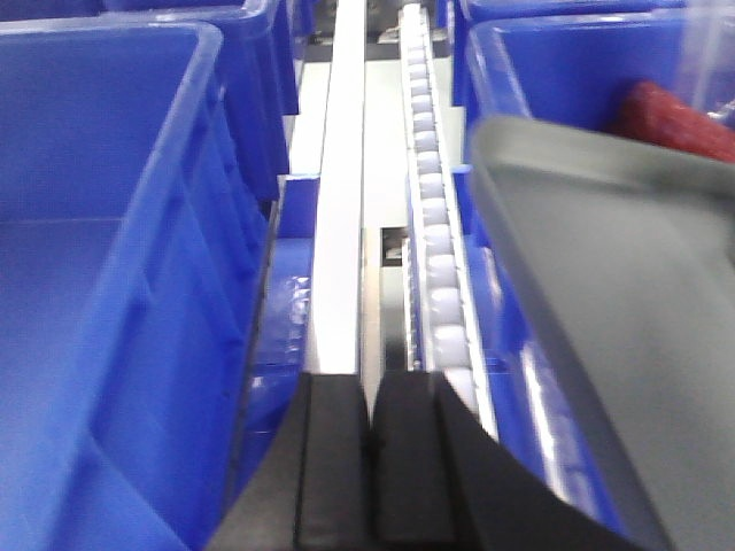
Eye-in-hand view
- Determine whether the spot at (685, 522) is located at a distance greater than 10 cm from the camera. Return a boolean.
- True
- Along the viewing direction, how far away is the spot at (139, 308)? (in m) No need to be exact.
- About 0.23 m from the camera.
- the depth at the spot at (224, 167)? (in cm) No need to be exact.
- It's roughly 35 cm from the lens.
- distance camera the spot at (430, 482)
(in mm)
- Depth: 87 mm.
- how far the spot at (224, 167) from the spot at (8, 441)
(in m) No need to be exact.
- About 0.21 m apart.
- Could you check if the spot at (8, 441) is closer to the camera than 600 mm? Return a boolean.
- True
